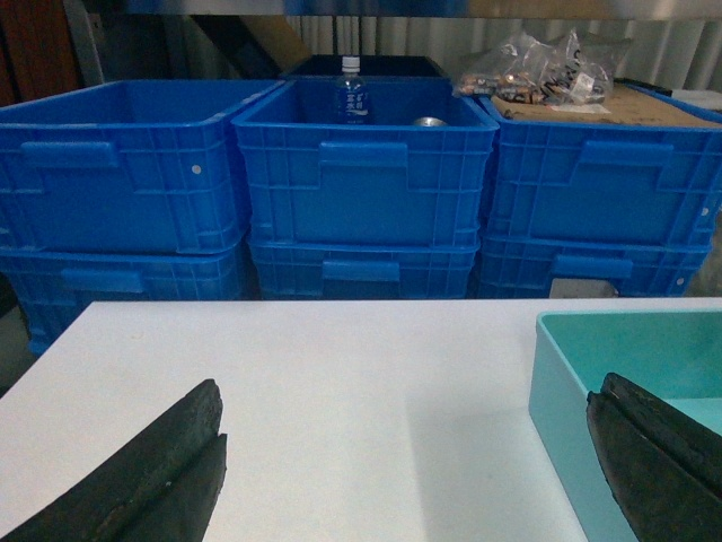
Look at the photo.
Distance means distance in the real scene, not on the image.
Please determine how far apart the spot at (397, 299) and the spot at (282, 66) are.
approx 96.7 cm
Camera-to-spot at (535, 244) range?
Depth: 63.7 cm.
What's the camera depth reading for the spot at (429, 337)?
It's about 52.5 cm away.
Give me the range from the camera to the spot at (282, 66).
130.3 cm.
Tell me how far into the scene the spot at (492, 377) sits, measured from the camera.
The camera is 46.6 cm from the spot at (492, 377).
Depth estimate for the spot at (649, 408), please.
Close to 8.6 cm.
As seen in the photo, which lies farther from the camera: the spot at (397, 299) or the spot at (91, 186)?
The spot at (397, 299), it's more distant.
